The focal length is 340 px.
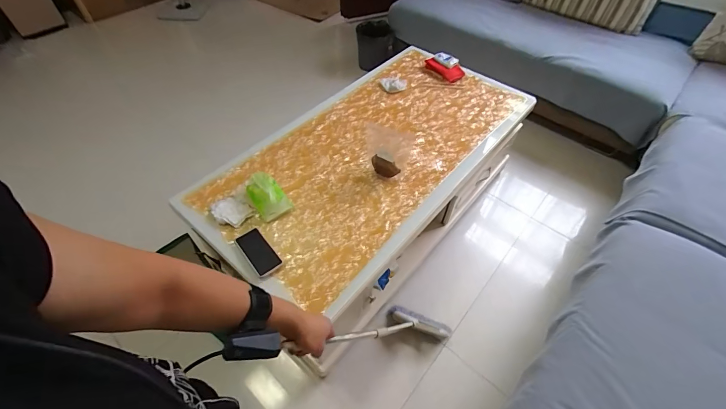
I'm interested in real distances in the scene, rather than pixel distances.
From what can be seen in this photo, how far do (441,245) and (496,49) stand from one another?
125.5cm

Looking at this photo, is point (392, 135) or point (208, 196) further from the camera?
point (392, 135)

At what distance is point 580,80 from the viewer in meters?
1.829

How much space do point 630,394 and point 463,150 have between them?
875mm

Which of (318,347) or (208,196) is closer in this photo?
(318,347)

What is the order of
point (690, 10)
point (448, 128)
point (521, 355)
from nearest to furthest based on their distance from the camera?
point (521, 355) < point (448, 128) < point (690, 10)

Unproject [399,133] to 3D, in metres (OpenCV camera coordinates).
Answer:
(0.147, -0.285, 1.379)

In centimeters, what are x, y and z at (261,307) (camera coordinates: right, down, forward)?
(-14.0, 14.2, 47.4)

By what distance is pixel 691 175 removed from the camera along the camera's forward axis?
1245mm

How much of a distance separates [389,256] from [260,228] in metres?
0.409

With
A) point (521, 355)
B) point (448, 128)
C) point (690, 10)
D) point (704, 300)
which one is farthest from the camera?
point (690, 10)

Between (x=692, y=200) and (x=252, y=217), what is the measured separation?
1487 mm

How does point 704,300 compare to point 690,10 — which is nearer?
point 704,300

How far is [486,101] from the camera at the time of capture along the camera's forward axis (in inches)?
59.89

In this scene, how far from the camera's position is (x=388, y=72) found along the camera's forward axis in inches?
63.78

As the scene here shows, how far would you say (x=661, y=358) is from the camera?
0.893m

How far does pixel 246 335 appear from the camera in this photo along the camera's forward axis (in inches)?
17.56

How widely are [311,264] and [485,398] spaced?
75.1cm

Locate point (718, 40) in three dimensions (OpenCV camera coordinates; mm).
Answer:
(1814, -839, 1754)

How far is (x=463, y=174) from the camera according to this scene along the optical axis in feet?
4.109

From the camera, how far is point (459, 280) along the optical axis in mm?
1407

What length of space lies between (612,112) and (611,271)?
3.698 feet

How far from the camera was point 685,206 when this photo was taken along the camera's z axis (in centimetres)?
117.4
